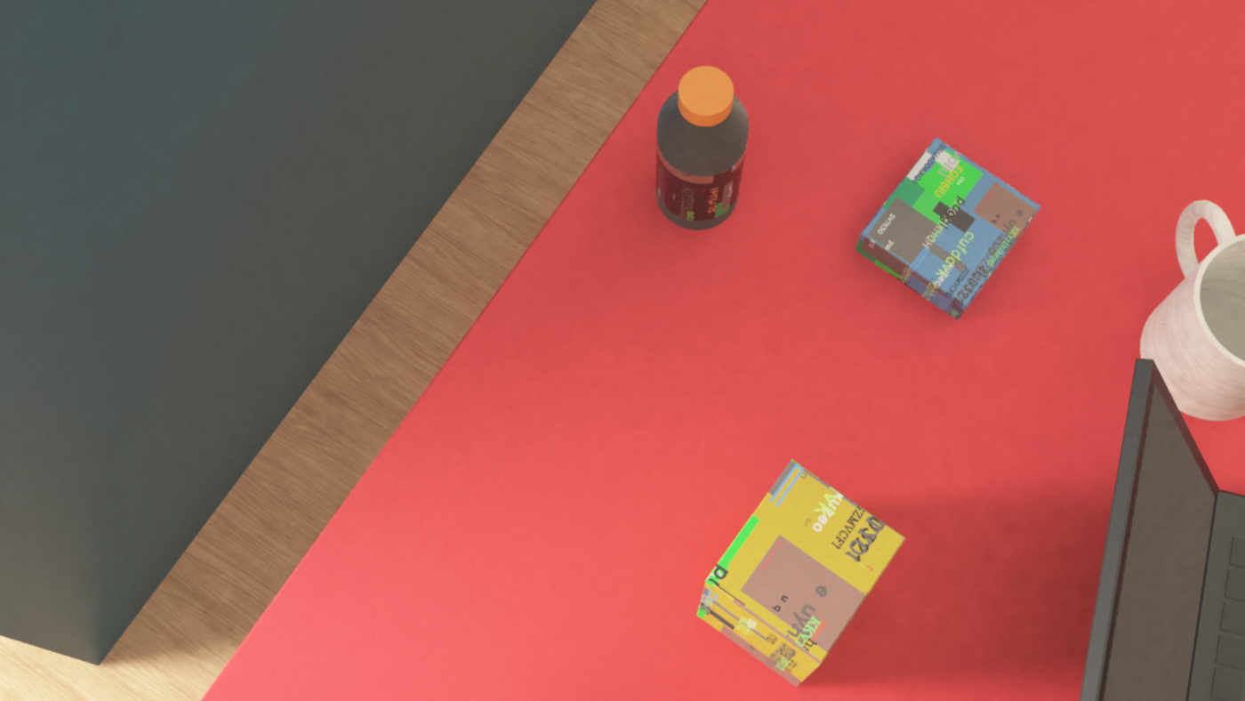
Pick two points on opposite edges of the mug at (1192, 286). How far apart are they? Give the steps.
Physical span ≈ 12.4 cm
Edge pixels: (1192, 203), (1192, 415)
Apparent span = 415 - 203 = 212 px
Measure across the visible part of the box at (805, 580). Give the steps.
Physical span ≈ 6.8 cm
Edge pixels: (738, 534), (854, 614)
Apparent span = √((854 - 738)² + (614 - 534)²) = 141 px
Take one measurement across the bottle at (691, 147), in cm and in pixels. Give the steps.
Physical span ≈ 5.0 cm
Edge pixels: (656, 147), (745, 149)
Apparent span = √((745 - 656)² + (149 - 147)²) = 89 px
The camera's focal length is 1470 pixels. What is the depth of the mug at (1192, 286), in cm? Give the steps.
Distance = focal length × physical span / apparent span = 1470 × 12.4 / 212 = 86.0 cm
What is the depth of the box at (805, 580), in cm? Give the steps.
Distance = focal length × physical span / apparent span = 1470 × 6.8 / 141 = 70.9 cm
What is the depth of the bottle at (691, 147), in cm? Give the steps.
Distance = focal length × physical span / apparent span = 1470 × 5.0 / 89 = 82.6 cm
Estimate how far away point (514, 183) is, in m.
1.779
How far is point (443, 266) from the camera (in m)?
1.746
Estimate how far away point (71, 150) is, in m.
1.045
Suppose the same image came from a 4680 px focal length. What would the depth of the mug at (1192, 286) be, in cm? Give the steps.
Distance = focal length × physical span / apparent span = 4680 × 12.4 / 212 = 273.7 cm
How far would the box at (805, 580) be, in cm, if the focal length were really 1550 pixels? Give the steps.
Distance = focal length × physical span / apparent span = 1550 × 6.8 / 141 = 74.8 cm
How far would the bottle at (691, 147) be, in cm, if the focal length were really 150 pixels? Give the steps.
Distance = focal length × physical span / apparent span = 150 × 5.0 / 89 = 8.4 cm
